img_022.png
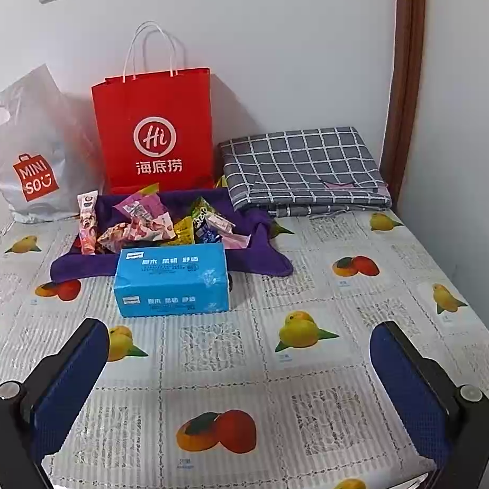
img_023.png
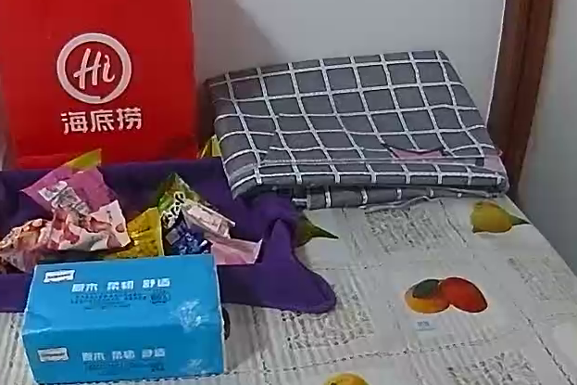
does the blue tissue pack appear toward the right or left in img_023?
Left
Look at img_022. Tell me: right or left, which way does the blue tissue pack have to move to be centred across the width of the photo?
Right
